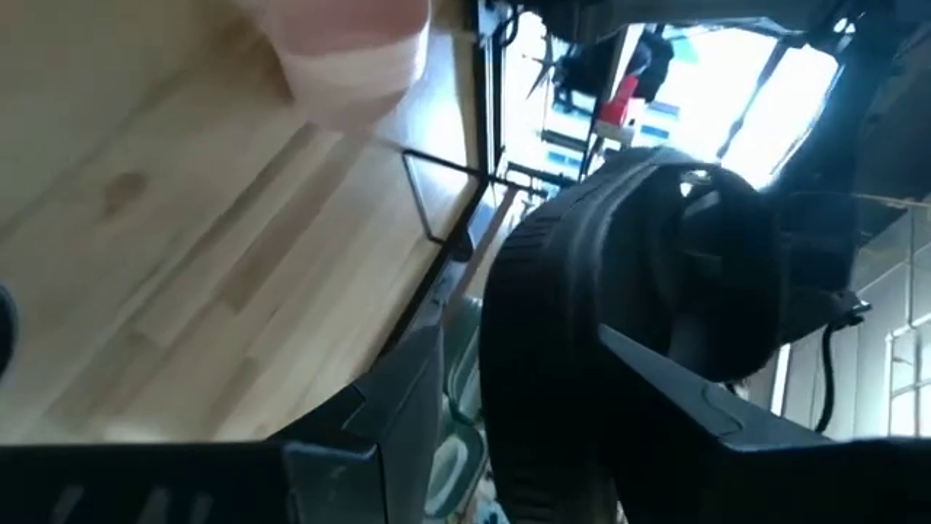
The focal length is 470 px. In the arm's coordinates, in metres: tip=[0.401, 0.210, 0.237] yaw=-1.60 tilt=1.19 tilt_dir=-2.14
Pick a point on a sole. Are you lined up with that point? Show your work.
Sole: at (538, 363)
Going straight down, the gripper lands: left of the image
Offset right in the image: about -0.011 m, ignoring height (the point only appears right of the landing spot because of the viewpoint)
Offset up in the image: about 0.016 m
Image right, in the arm's axes = (cos(yaw), sin(yaw)) = (cos(-1.60), sin(-1.60)) = (-0.029, -1.000)
Image up, in the arm's axes = (-sin(yaw), cos(yaw)) = (1.000, -0.029)
Move = offset right * image right + offset up * image up = -0.011 * (-0.029, -1.000) + 0.016 * (1.000, -0.029) = (0.016, 0.011) m
Goal = tip + move = (0.401, 0.210) + (0.016, 0.011) = (0.417, 0.221) m
Length of the move = sqrt(0.016^2 + 0.011^2) = 0.019 m
Lined up (within 0.02 m)? 0.019 < 0.02, so yes
